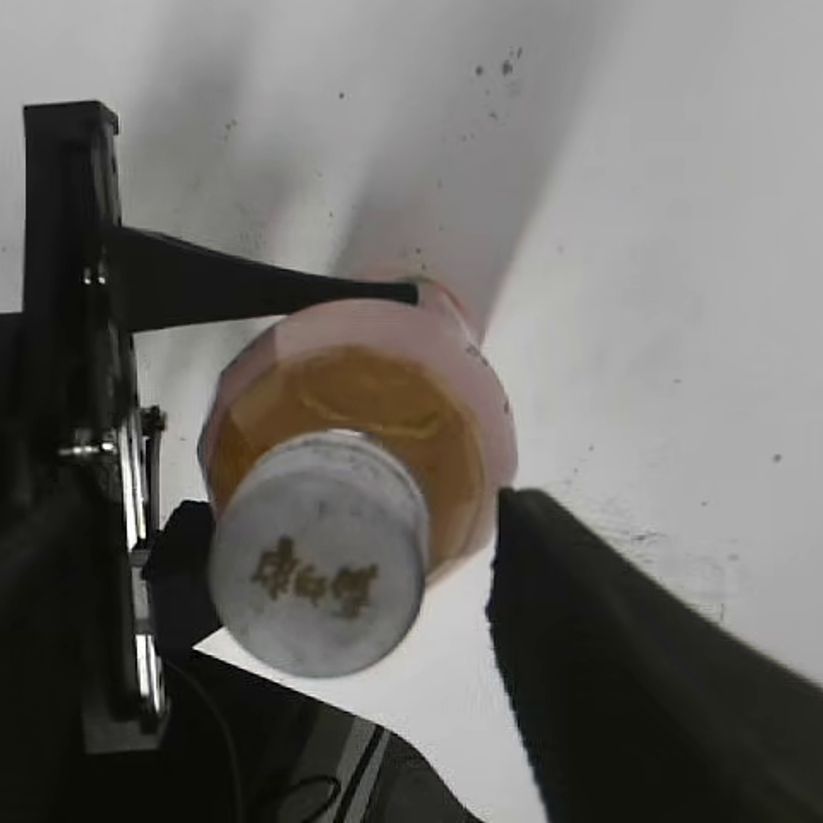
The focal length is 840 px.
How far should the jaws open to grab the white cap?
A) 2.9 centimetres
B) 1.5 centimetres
A
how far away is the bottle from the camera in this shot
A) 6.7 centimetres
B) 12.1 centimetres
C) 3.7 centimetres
B
